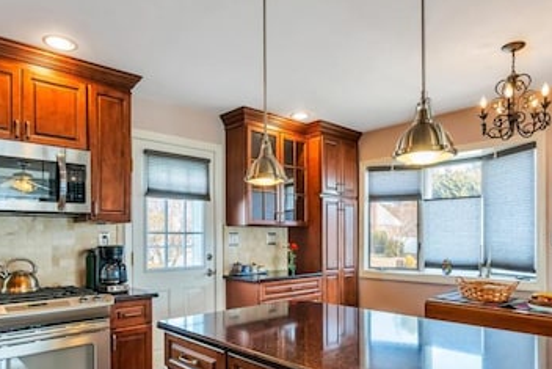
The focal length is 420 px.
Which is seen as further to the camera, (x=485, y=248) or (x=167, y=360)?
(x=485, y=248)

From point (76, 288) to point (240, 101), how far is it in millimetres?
2075

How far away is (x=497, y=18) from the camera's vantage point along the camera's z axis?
2.49 metres

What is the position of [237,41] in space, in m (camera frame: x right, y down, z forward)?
(-0.24, -0.86, 2.73)

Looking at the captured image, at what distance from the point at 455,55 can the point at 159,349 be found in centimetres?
319

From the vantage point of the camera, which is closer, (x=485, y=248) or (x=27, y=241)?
(x=27, y=241)

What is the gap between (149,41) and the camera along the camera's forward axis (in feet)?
8.89

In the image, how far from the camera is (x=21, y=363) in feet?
7.07

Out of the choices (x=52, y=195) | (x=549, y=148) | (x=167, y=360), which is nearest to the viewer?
(x=167, y=360)

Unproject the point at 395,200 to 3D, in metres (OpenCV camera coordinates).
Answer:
(1.31, 0.20, 4.68)

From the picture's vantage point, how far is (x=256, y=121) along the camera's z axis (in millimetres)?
4105

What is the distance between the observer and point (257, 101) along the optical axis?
12.8 ft

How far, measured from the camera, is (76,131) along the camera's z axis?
9.39 ft

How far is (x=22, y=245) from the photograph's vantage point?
282 cm

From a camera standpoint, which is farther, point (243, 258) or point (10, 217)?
point (243, 258)

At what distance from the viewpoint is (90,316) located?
2428 mm

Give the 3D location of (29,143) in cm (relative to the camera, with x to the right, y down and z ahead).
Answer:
(-154, -24, 264)

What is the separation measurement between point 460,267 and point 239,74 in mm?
2780

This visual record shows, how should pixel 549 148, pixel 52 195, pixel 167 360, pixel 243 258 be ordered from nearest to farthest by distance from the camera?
1. pixel 167 360
2. pixel 52 195
3. pixel 549 148
4. pixel 243 258

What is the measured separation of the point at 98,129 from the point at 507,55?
2.82m

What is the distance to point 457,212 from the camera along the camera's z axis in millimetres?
4199

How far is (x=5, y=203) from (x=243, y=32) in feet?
5.74

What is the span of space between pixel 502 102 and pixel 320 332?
2.16m
